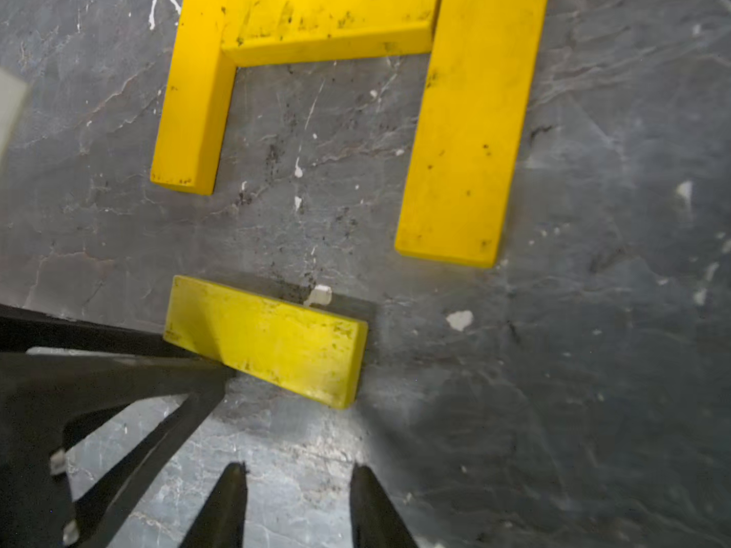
What's the spatial distance between the spot at (125, 196) and the three-block arch located at (466, 135)?
[a] 6.9 inches
[b] 15.0 inches
[c] 32.8 inches
[d] 71.7 inches
a

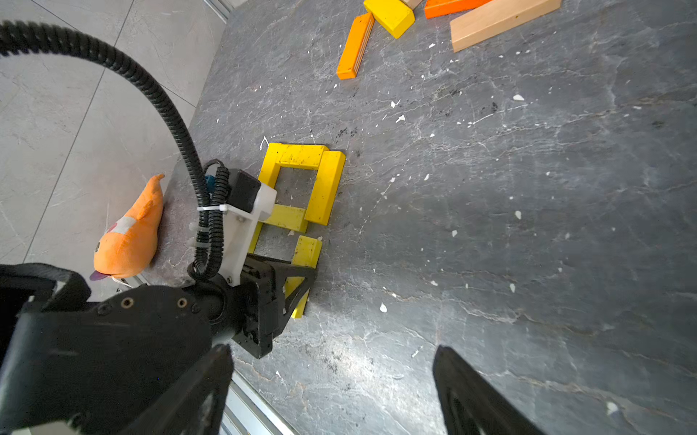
What's the spatial distance between the table located at (528, 225) and the spot at (327, 165)?
[a] 21.1 inches
[b] 13.4 inches
[c] 8.5 inches
c

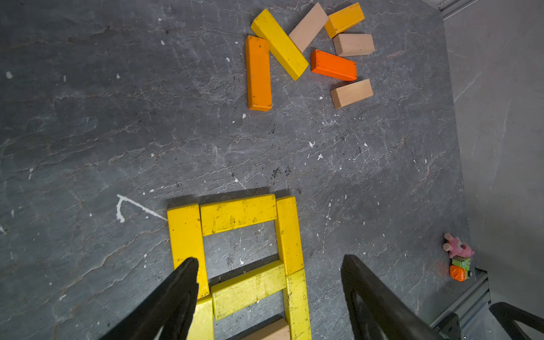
What's the spatial distance between the small pink toy located at (457, 250) and the spot at (278, 308)?
[a] 11.4 inches
[b] 17.9 inches
b

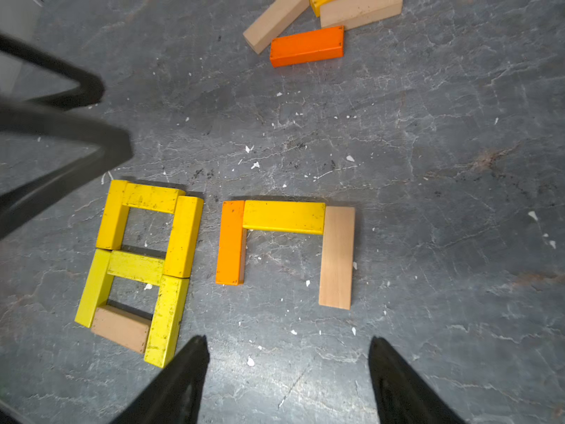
What's the spatial distance between the upright orange wooden bar located at (230, 242) and the dark grey marbled tabletop located at (478, 110)?
[a] 11.0 inches
[b] 20.4 inches
[c] 69.7 inches
[d] 37.7 inches
a

